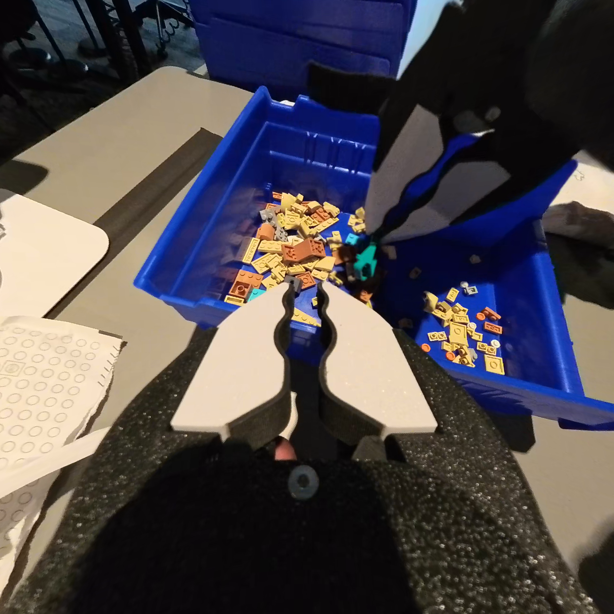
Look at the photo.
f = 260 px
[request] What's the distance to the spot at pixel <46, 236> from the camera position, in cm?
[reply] 25.0 cm.
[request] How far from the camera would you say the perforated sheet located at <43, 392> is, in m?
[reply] 0.173 m.
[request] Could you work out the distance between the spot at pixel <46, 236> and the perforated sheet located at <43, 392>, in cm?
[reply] 16.6 cm.
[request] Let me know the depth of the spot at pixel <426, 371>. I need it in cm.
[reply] 7.8 cm.
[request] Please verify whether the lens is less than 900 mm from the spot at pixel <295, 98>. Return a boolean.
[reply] True
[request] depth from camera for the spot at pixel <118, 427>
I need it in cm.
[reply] 6.2 cm.
